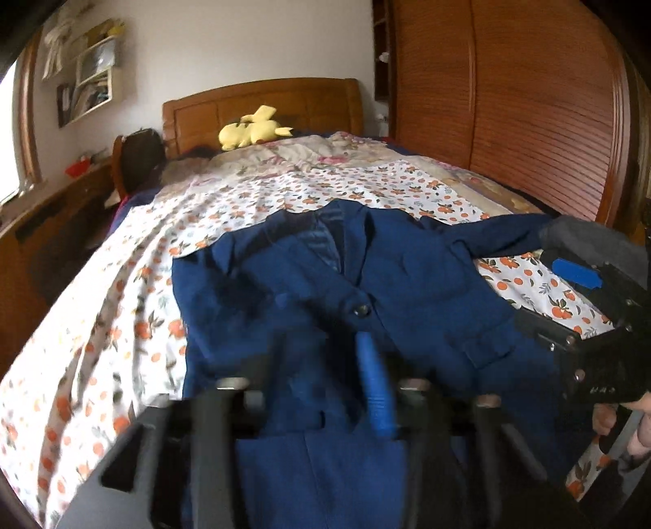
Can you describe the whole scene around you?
I'm in a bedroom, looking over a bed with a wooden headboard and a white sheet patterned in orange. Clothing is spread on the bed, with black gripper parts in front of it and another gripper held by a hand at the right. A large wooden wardrobe stands on the right, and a desk and wall shelves are on the left.
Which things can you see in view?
Bed, blazer, yellow plush toy, wardrobe, desk, wall shelves, grippers, a hand
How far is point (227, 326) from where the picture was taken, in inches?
12.0 in.
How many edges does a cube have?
12 edges
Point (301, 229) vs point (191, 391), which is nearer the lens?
Point (191, 391).
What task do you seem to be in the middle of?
I seem to be handling or folding a piece of clothing laid out on a bed.
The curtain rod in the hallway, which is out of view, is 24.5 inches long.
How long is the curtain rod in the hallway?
24.5 inches
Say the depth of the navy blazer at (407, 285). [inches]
14.9 in.
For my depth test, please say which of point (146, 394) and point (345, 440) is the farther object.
Point (146, 394).
